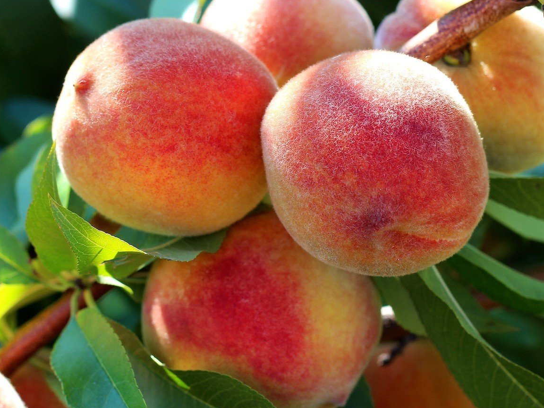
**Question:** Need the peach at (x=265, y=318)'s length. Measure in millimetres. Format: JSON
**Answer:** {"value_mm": 69}

